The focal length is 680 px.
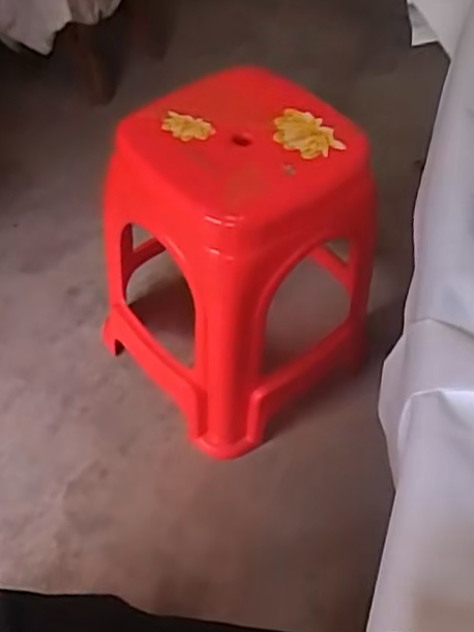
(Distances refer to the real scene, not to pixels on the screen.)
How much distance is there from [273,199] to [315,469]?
1.504 feet

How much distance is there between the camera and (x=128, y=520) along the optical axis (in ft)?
3.50

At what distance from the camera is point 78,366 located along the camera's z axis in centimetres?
124.6

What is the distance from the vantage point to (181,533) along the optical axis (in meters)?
1.06

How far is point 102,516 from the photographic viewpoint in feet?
3.49

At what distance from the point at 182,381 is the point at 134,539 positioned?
0.848ft

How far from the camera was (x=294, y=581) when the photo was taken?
3.253 feet

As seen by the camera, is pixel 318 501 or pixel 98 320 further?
pixel 98 320

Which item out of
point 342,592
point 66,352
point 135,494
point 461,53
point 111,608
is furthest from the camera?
point 66,352

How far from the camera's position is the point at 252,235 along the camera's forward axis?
2.759 ft

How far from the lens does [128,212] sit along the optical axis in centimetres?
94.8

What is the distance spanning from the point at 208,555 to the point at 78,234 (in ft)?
2.33

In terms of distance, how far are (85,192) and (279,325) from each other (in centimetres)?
62.3

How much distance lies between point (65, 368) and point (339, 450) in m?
0.52

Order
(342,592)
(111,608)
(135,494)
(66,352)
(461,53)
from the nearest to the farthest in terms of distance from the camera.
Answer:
1. (111,608)
2. (461,53)
3. (342,592)
4. (135,494)
5. (66,352)

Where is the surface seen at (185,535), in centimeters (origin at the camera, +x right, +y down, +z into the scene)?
(-8.0, 34.3, 105.4)

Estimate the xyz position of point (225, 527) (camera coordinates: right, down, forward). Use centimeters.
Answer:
(-1.9, 33.1, 106.0)

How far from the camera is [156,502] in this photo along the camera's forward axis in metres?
1.09

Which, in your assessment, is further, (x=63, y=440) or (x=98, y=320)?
(x=98, y=320)

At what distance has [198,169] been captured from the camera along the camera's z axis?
35.46 inches

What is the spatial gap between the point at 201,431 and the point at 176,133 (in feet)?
1.54

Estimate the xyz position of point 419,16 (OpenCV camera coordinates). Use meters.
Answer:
(0.288, -0.473, 1.106)
